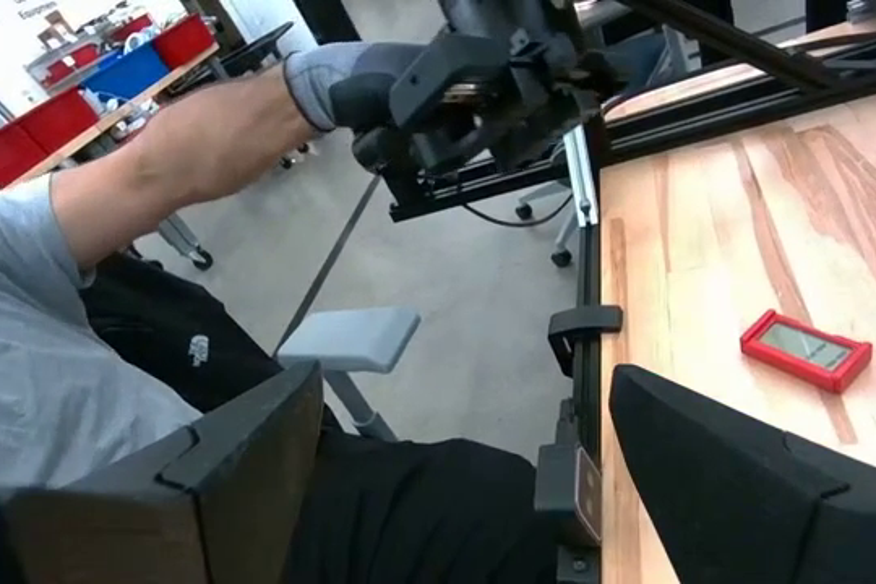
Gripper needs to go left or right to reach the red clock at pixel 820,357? right
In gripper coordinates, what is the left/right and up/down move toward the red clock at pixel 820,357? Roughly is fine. 0.24 m right; 0.10 m down
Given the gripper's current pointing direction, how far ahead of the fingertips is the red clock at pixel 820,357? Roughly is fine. 0.20 m
